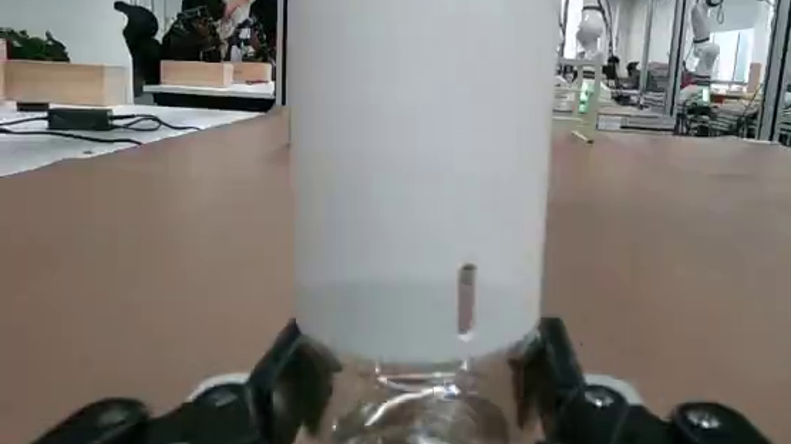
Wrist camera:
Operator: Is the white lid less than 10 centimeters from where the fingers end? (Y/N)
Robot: Y.
